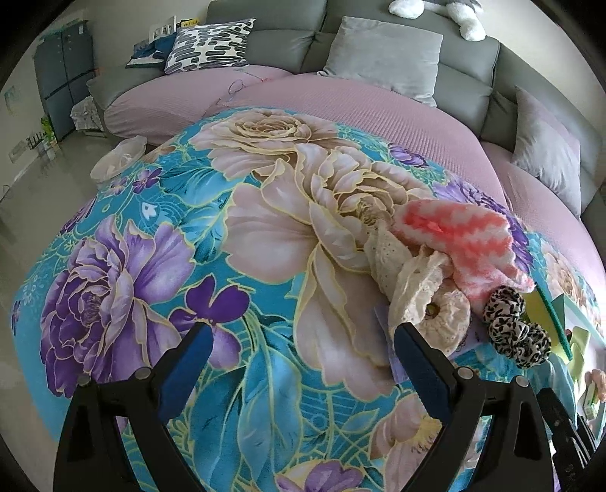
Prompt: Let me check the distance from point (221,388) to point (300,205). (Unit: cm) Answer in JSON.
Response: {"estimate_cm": 17.1}

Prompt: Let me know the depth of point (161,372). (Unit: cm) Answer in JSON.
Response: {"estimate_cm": 6.5}

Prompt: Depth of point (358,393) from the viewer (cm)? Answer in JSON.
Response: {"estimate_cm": 14.0}

